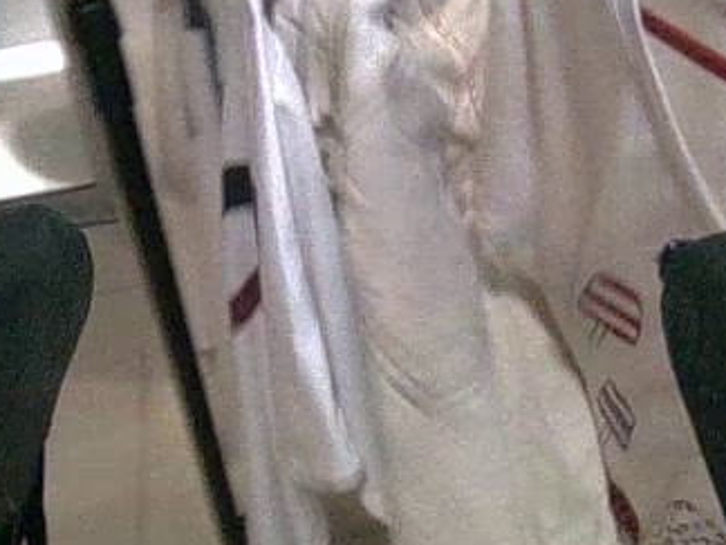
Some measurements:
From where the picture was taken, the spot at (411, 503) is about 19.3 inches away.
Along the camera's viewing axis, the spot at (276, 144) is 16.0 inches out.
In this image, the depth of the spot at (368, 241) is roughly 17.2 inches.
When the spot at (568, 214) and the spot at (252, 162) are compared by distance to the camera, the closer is the spot at (252, 162).
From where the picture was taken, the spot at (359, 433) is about 18.5 inches away.
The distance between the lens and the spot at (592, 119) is 17.6 inches.
